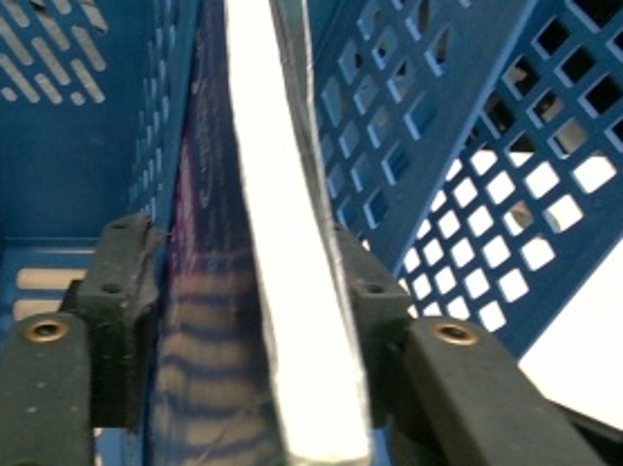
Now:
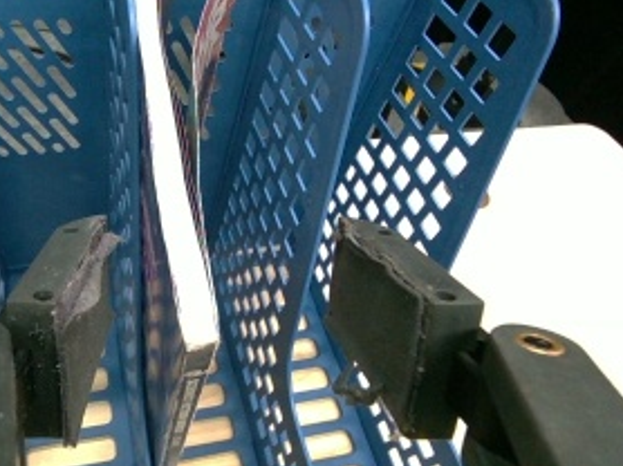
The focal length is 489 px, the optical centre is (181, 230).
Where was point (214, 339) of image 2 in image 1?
[361, 450]
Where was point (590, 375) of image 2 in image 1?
on the gripper
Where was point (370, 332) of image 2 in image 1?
on the gripper
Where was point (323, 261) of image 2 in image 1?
hidden
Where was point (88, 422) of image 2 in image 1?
hidden
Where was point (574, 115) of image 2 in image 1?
out of view
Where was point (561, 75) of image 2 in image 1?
out of view
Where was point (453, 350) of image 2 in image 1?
on the gripper
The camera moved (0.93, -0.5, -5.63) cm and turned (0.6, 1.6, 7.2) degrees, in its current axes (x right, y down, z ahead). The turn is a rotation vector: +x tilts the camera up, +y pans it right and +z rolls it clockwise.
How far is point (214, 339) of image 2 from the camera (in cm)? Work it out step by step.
Same point in image 1: (361, 450)
Lens distortion: small
Corrected for the turn = (361, 450) rotated by (-0.6, -1.6, -7.2) degrees = (373, 430)
Parallax in x = 373 - 214 = 159 px
Pixels from centre = 373 - 181 = 192 px
Depth = (focal length × move right - pixels from centre × move ahead) / parallax = (489 × 0.93 - 192 × (-5.63)) / 159 = (454.77 - (-1080.96)) / 159 = 1535.73 / 159 = 9.7 cm
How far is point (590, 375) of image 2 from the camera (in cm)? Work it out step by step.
Same point in image 1: it moves with the camera, so can't triangulate
Depth ≈ 6.1 cm
